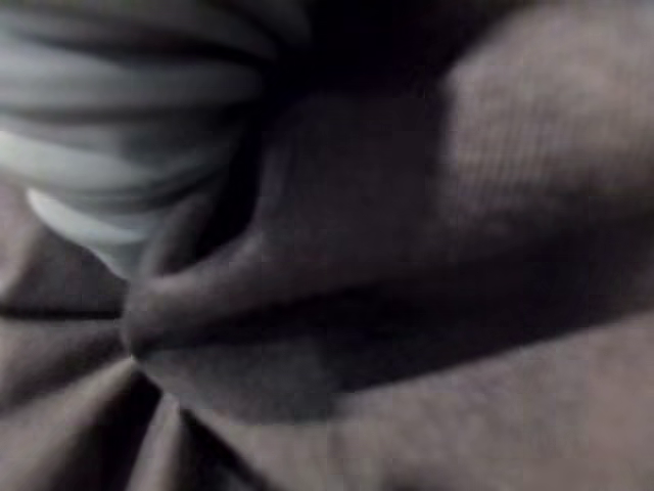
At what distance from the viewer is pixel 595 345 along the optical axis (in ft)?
0.23

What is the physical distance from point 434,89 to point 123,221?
8.1cm

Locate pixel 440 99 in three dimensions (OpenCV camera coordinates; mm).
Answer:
(30, -37, 75)

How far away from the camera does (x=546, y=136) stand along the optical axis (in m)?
0.07

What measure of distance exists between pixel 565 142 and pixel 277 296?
0.223 ft

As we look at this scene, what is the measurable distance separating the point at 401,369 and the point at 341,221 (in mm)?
40

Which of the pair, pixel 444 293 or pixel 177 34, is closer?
pixel 177 34

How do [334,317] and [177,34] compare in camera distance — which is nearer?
[177,34]

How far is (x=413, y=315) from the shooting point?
7.9cm

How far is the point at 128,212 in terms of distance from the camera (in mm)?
79

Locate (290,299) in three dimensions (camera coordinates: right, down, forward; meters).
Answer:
(-0.005, 0.010, 0.079)

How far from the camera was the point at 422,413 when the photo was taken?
7.6cm

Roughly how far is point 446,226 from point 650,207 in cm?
3.8

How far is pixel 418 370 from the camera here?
80mm

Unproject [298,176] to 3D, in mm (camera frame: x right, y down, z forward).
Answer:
(-3, -20, 79)

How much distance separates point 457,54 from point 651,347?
74 millimetres

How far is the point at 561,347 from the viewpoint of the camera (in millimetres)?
72

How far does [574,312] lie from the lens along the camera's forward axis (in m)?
0.07

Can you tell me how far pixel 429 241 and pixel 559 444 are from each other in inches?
1.89

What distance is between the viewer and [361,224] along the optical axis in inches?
2.94
